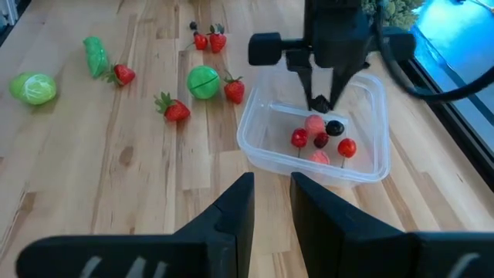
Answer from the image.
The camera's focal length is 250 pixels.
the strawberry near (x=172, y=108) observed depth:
35.3 centimeters
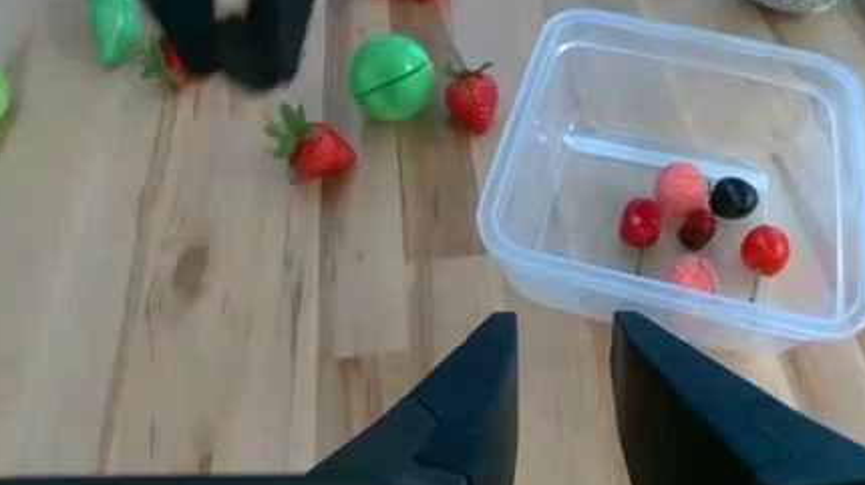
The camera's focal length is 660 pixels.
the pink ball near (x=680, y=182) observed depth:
35.6 centimeters
